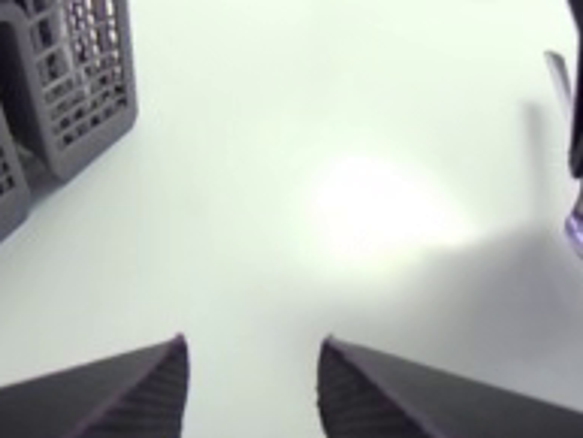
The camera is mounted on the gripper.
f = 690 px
Now determine: point column 348, row 285 or point column 182, row 34, which is farther from the camera?
Answer: The more distant is point column 182, row 34.
Can you tell how far point column 191, row 279 is from the camera (mm)?
Answer: It's roughly 248 millimetres from the lens.
Depth-wise, which is further back, point column 161, row 46 or point column 4, row 101?
Answer: The farther one is point column 161, row 46.
Give me the range from the camera to point column 125, row 194. [mm]
Answer: Roughly 265 millimetres from the viewpoint.
Say the depth of point column 454, row 167. [mm]
Answer: About 288 millimetres from the camera.
